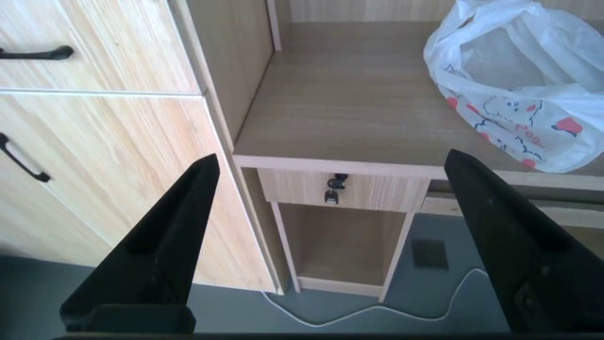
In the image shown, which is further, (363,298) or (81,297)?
(363,298)

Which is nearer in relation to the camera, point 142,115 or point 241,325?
point 142,115

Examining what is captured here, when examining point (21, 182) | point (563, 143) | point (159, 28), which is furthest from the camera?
point (21, 182)

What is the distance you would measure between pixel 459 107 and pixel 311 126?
23.5cm

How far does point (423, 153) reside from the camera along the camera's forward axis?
18.24 inches

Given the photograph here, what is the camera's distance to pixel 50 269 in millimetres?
1092

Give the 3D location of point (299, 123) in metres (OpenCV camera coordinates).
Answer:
(-0.005, -0.092, 0.521)

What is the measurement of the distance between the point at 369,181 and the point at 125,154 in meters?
0.409

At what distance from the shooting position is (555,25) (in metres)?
0.496

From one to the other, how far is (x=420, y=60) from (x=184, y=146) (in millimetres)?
475

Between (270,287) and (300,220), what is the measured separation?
8.66 inches

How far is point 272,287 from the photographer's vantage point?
2.977 feet

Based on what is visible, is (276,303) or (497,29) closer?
(497,29)

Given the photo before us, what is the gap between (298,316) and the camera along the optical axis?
96.5 cm

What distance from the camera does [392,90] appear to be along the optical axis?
1.839 feet

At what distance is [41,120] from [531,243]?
0.626 m

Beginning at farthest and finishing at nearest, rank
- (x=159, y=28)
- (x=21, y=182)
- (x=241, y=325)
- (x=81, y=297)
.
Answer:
(x=241, y=325), (x=21, y=182), (x=159, y=28), (x=81, y=297)

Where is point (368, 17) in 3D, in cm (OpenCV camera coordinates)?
(15.2, -37.2, 71.3)

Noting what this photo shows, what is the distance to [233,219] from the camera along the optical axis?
2.082 ft

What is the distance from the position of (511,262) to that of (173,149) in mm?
489

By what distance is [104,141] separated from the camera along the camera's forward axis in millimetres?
500

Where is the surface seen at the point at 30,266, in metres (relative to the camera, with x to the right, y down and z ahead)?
(-0.976, 0.317, 1.103)

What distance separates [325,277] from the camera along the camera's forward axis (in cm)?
92.5
